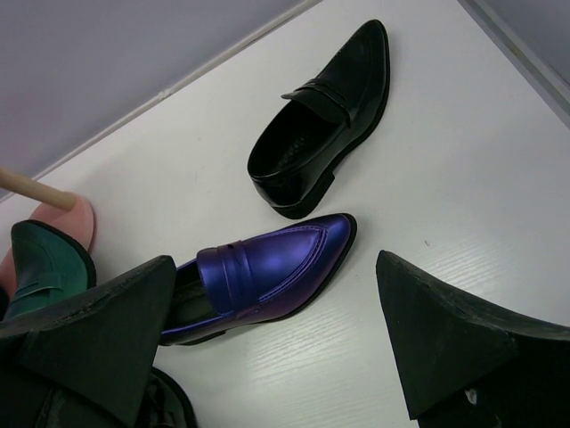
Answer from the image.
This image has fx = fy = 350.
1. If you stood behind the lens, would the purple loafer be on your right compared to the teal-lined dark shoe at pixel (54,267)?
yes
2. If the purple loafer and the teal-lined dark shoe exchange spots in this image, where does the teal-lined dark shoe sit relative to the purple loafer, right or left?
right
